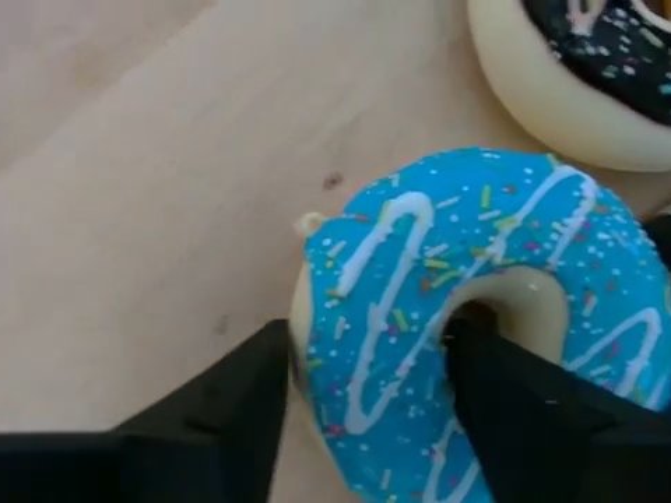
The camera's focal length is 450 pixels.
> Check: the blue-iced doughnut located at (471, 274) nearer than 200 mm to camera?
yep
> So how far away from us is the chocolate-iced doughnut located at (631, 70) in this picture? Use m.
0.095 m
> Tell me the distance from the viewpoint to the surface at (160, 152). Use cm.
11.6 cm
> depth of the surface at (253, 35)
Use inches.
4.7 in
